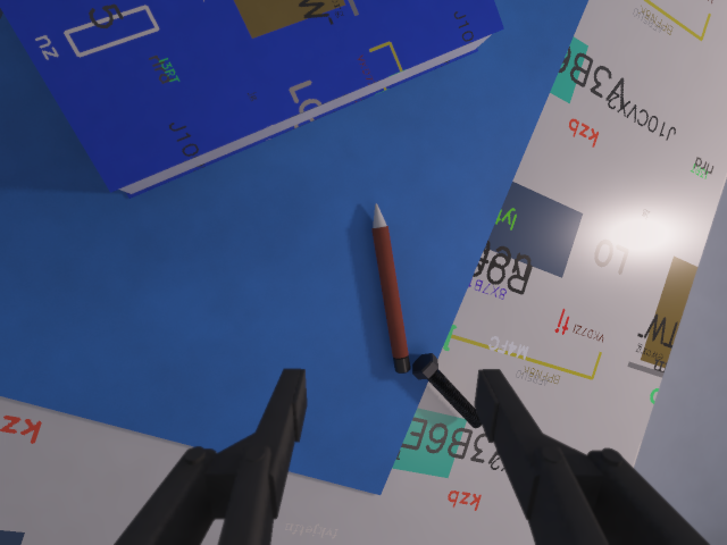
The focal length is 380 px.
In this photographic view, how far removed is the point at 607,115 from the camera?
27.3cm

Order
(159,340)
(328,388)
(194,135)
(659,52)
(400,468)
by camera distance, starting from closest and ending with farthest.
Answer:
1. (194,135)
2. (159,340)
3. (328,388)
4. (400,468)
5. (659,52)

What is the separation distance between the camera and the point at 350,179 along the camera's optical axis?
224 millimetres

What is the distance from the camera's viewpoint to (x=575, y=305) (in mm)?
279

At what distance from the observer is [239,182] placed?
0.208 metres

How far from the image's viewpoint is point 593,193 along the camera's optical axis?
0.275 metres

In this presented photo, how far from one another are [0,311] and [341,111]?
0.200 meters

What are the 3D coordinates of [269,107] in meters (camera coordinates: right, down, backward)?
(-0.045, -0.079, -0.183)

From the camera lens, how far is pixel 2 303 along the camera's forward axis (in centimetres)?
18.4

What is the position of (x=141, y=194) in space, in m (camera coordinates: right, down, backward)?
(-0.114, -0.040, -0.196)

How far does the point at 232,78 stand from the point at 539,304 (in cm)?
23.6

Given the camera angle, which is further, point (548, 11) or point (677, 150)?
point (677, 150)

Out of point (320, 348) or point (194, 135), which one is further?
point (320, 348)

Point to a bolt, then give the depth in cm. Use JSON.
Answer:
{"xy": [431, 372], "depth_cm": 23.1}

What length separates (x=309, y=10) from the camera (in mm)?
185

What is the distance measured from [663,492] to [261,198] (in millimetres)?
1769

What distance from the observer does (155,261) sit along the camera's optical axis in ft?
0.656

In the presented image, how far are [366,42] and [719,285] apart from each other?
66.21 inches

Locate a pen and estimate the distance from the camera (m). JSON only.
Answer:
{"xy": [390, 293], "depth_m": 0.226}
